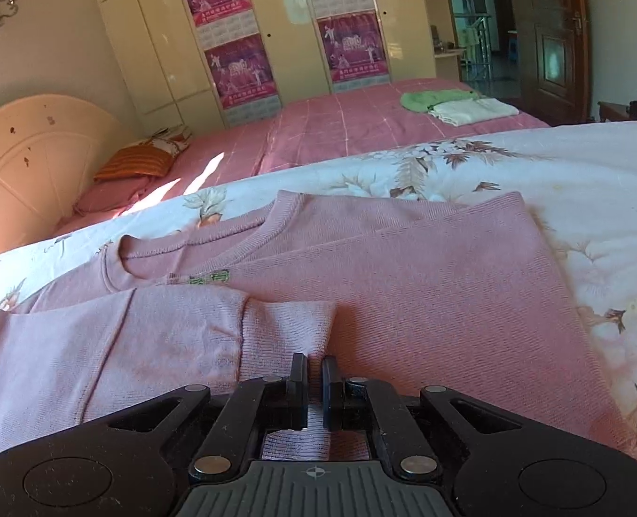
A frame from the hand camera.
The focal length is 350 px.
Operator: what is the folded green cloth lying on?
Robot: the bed with the pink cover
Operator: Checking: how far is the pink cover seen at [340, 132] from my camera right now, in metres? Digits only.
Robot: 1.180
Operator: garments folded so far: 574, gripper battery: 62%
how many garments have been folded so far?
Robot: 574 garments
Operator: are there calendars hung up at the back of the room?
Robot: yes, there are
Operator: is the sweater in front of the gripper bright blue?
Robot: no, it's pink
